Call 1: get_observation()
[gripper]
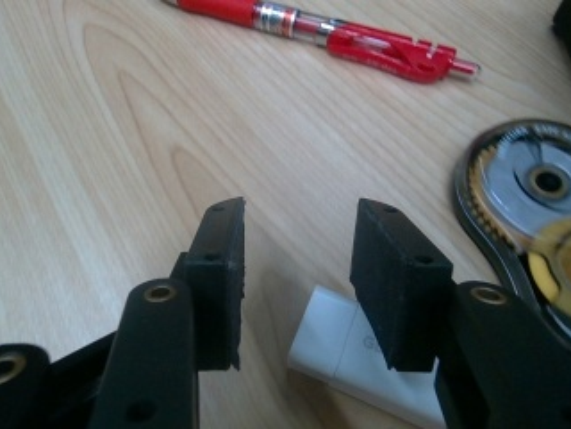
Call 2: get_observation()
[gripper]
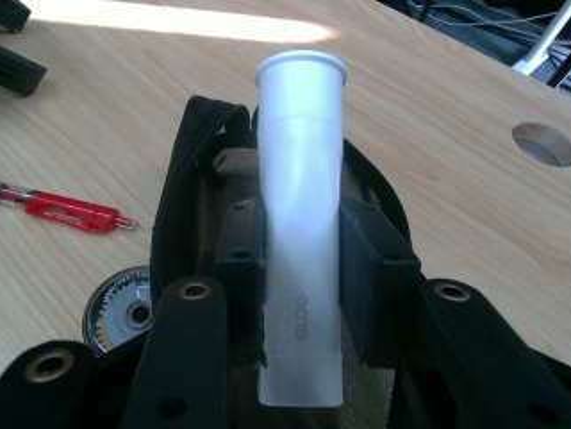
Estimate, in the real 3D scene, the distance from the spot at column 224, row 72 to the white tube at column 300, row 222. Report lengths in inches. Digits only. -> 9.6
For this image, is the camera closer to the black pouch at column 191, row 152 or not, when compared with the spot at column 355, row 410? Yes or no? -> Yes.
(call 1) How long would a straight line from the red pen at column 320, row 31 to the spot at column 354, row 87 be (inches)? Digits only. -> 1.1
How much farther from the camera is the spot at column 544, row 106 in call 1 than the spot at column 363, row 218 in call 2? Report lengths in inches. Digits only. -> 2.4
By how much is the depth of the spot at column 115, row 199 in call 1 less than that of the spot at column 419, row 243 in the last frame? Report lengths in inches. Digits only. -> 4.1
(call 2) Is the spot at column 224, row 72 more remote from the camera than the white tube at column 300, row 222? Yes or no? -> Yes.
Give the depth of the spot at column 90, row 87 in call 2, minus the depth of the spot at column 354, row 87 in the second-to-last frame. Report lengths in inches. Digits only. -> 4.6
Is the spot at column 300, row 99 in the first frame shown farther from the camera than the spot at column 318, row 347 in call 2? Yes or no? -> Yes.
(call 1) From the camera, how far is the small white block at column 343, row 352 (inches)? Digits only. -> 3.8
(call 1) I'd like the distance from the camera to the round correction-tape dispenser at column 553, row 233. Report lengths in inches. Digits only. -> 4.6
